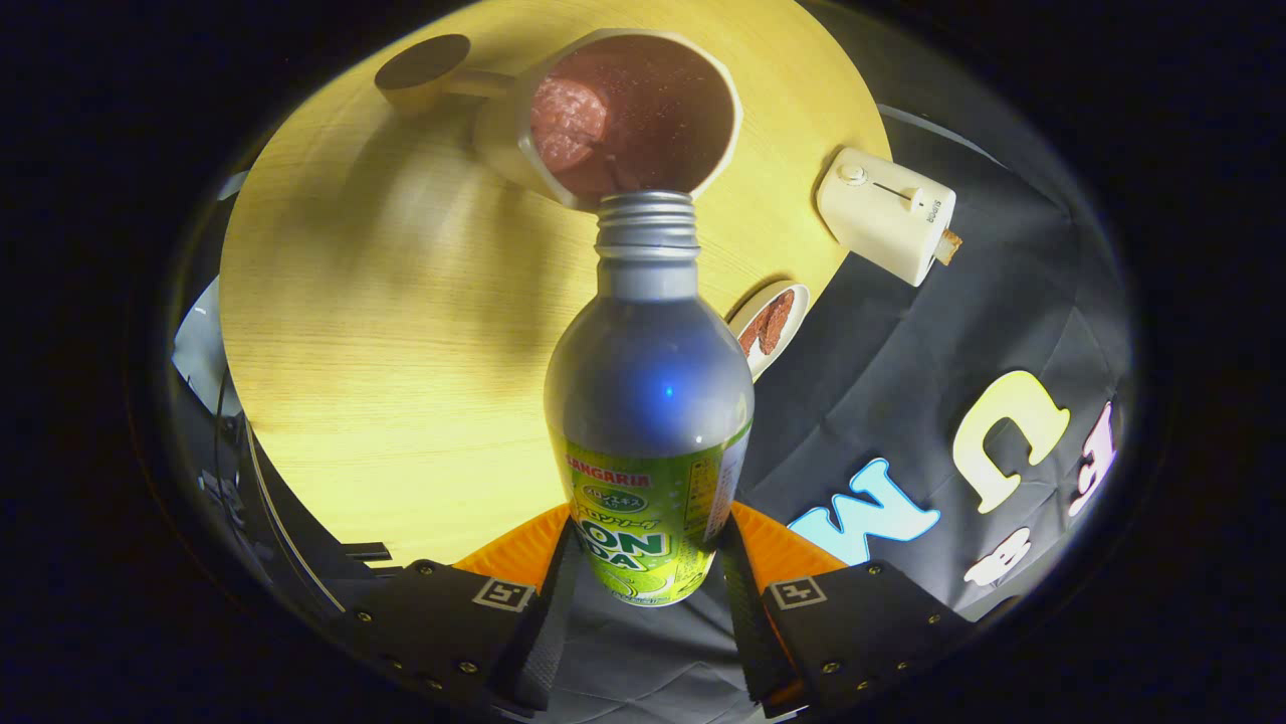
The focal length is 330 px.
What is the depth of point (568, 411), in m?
0.082
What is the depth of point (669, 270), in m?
0.078
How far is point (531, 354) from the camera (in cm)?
27.7
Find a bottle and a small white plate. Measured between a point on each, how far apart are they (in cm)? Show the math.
Bottle: at (649, 388), depth ≈ 7.5 cm
Small white plate: at (775, 290), depth ≈ 40.1 cm
Offset across the image ≈ 21.0 cm
Depth offset = 40.1 − 7.5 = 32.6 cm
Straight-line distance = √(offset across the image² + depth offset²) = √(21.0² + 32.6²) = 38.8 cm
